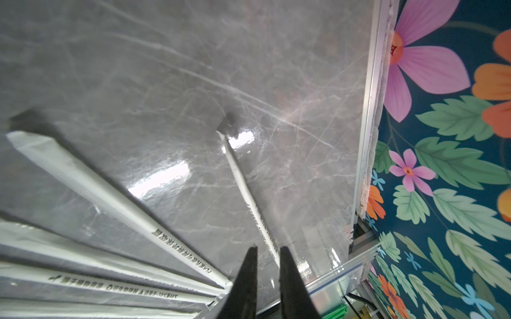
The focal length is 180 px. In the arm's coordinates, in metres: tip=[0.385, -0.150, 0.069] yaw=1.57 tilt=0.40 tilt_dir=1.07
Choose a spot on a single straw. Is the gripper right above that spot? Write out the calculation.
Single straw: at (243, 187)
Spot straight below the gripper: (240, 184)
Gap right in the image ≈ 0.002 m
Gap up in the image ≈ -0.003 m
Image right, in the arm's axes = (cos(yaw), sin(yaw)) = (cos(1.57), sin(1.57)) = (0.001, 1.000)
Image up, in the arm's axes = (-sin(yaw), cos(yaw)) = (-1.000, 0.001)
Move = gap right × image right + gap up × image up = 0.002 × (0.001, 1.000) + (-0.003) × (-1.000, 0.001) = (0.003, 0.002) m
Goal = tip + move = (0.385, -0.150) + (0.003, 0.002) = (0.388, -0.148) m
Distance to move = √(0.003² + 0.002²) = 0.004 m
Lined up (within 0.02 m)? 0.004 < 0.02, so yes
